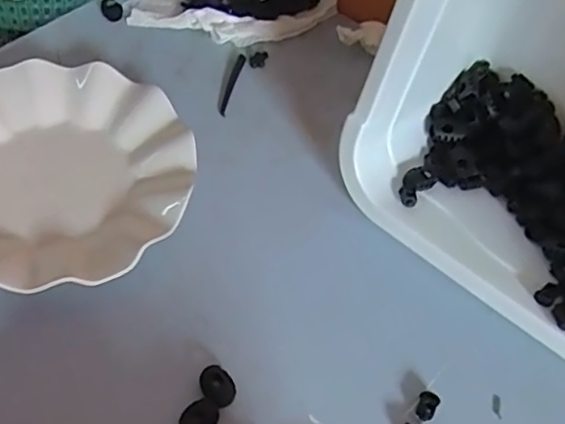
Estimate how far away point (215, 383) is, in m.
0.318
